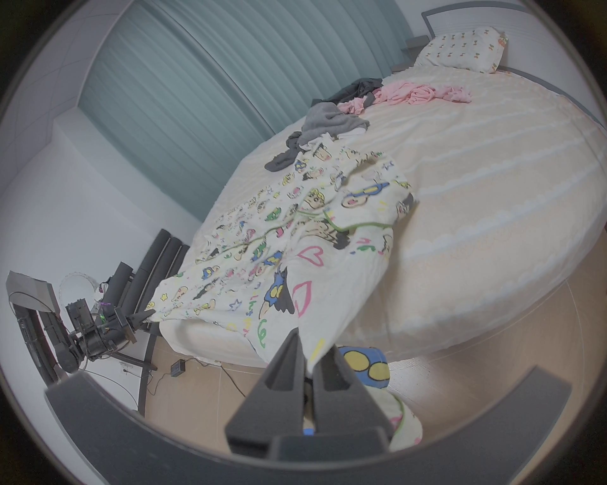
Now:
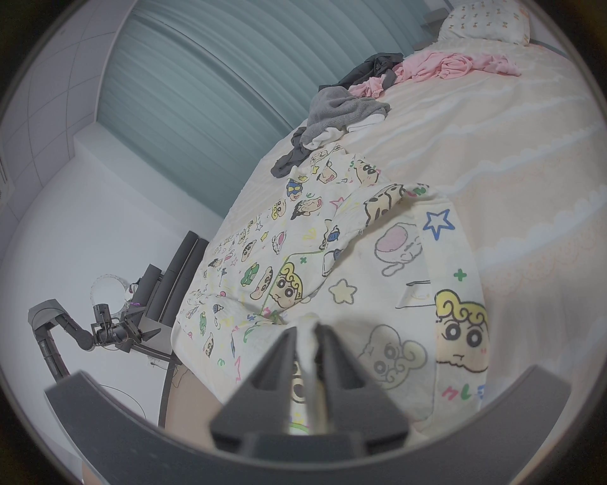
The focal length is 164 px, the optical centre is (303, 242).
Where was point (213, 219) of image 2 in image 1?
[186, 218]
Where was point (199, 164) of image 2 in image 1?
[177, 160]
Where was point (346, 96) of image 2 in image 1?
[336, 111]
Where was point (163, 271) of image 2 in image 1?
[135, 270]
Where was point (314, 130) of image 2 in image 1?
[311, 135]
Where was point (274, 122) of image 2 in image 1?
[258, 126]
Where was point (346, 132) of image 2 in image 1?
[336, 138]
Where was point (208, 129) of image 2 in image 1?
[192, 126]
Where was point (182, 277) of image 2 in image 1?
[154, 277]
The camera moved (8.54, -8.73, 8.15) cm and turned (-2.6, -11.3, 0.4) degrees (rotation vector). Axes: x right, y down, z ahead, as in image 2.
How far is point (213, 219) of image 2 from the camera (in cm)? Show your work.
Match in image 1: (186, 218)
Lens distortion: too large to triangulate
Depth by eye ≈ 225.4 cm
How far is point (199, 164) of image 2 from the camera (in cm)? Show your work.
Match in image 1: (177, 160)
Lens distortion: too large to triangulate
Depth by eye ≈ 166.2 cm
